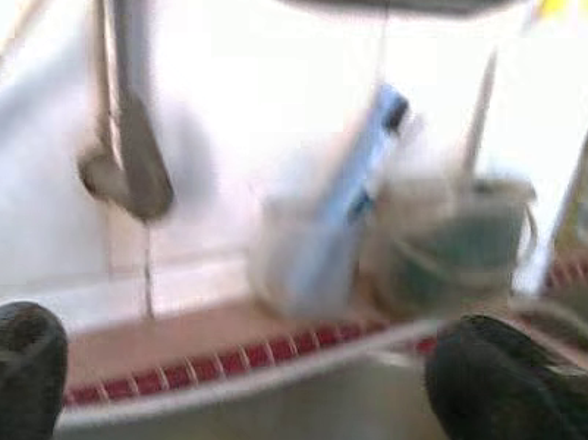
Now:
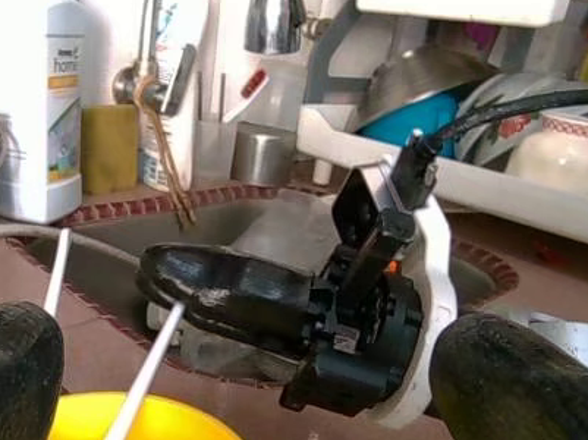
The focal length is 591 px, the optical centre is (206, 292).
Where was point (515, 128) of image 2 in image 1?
out of view
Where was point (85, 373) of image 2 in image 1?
out of view
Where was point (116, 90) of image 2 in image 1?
hidden
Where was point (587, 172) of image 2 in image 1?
out of view
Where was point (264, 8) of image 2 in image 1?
out of view
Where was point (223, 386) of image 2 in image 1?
out of view
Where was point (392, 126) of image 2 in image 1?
out of view
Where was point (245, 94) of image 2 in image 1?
out of view
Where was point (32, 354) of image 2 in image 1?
on the gripper
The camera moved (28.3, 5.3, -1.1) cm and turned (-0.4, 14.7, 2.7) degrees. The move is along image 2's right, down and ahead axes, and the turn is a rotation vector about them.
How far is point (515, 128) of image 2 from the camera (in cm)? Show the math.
Same point in image 1: out of view, so can't triangulate
Estimated depth ≈ 65.5 cm
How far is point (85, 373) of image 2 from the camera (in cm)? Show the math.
Same point in image 1: out of view, so can't triangulate
Estimated depth ≈ 33.7 cm
